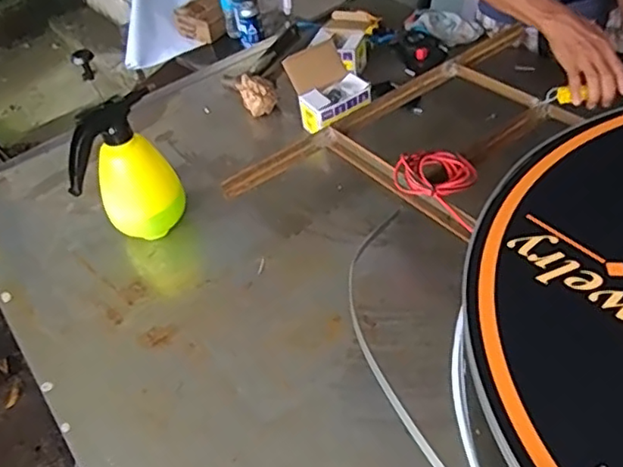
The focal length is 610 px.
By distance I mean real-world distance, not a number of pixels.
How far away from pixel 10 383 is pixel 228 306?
1.29 meters

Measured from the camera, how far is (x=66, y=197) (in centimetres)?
124.7

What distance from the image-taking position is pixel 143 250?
1116 millimetres

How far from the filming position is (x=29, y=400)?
186.6 centimetres

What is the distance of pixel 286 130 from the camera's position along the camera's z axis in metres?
1.37

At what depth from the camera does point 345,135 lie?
1.16m

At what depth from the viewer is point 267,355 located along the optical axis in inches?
35.69

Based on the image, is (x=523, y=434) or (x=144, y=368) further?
(x=144, y=368)

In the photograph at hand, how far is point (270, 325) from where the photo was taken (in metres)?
0.94

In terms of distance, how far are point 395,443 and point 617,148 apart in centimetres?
53.5

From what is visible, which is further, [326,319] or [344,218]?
[344,218]

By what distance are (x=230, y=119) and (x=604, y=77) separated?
0.78m

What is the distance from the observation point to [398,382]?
2.794ft

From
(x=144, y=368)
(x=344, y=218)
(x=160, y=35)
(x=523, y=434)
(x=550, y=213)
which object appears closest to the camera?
(x=523, y=434)

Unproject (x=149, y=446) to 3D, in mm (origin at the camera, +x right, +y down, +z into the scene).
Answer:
(-221, 290, 827)

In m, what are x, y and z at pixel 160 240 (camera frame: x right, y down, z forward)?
(-0.283, 0.013, 1.133)

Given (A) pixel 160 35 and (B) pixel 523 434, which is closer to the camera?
(B) pixel 523 434

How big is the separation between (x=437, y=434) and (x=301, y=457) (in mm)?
181

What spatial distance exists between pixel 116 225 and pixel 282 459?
1.694 feet

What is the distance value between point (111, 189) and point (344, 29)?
2.368 feet

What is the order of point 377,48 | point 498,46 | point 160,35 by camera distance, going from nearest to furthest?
point 498,46, point 377,48, point 160,35

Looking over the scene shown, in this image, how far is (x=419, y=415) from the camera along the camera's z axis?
0.81 metres

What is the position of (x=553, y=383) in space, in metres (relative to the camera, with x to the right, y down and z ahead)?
(0.261, 0.162, 0.655)
